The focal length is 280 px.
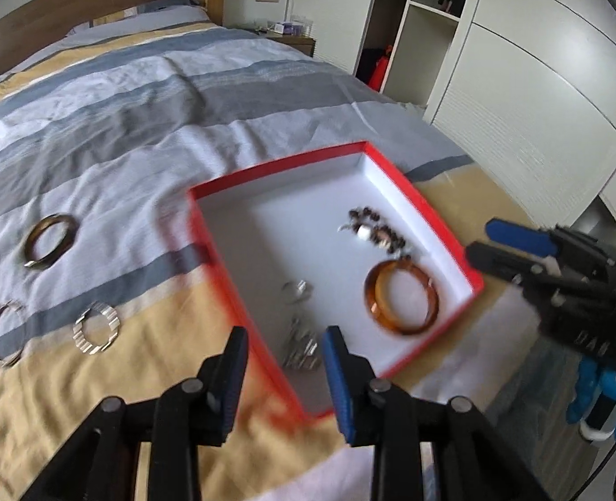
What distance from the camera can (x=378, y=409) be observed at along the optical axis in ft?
0.231

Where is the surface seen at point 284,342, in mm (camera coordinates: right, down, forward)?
(-17, 69, 199)

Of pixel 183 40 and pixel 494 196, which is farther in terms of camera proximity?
pixel 183 40

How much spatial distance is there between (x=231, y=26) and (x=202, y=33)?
29.71 inches

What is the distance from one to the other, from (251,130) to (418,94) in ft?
4.938

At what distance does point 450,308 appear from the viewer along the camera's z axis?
239 mm

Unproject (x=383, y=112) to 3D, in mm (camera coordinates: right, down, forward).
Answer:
(140, -250, 444)

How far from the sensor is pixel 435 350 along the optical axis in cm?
20.7

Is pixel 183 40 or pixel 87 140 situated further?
pixel 183 40

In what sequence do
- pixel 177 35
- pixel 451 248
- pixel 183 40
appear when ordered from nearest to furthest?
pixel 451 248 < pixel 183 40 < pixel 177 35

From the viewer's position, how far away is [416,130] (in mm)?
431

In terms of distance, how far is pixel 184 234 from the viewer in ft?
0.735

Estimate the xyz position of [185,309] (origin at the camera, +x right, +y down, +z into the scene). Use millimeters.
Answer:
(-92, 44, 190)

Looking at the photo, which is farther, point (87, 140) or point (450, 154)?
point (450, 154)

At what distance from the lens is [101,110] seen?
34.4 cm

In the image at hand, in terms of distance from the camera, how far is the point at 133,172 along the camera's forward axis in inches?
10.25

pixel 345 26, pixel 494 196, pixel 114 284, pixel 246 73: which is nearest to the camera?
pixel 114 284

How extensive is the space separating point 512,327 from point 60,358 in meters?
0.430

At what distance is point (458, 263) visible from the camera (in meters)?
0.248

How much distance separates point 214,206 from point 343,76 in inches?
19.44

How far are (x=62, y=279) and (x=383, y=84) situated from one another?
60.23 inches

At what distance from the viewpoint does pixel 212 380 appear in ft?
0.247

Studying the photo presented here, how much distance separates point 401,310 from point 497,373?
0.121m
